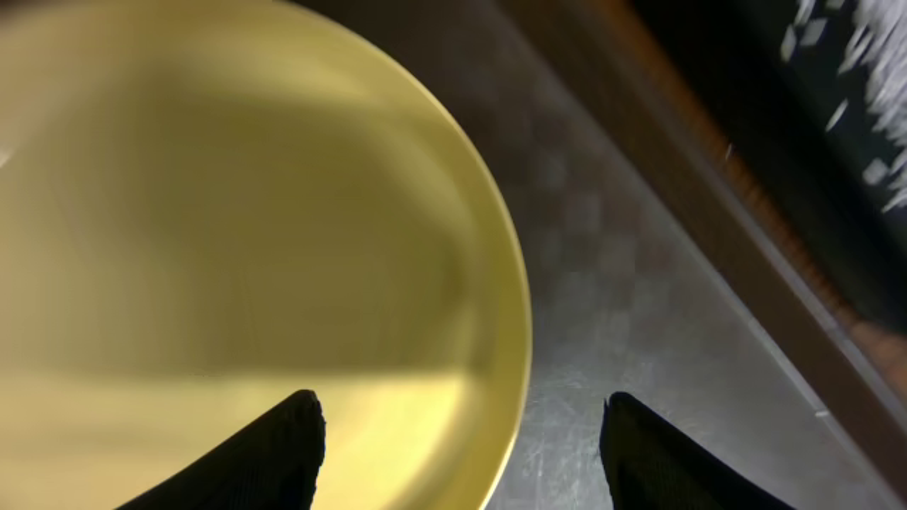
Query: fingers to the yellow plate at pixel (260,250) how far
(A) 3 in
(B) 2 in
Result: (A) 3 in
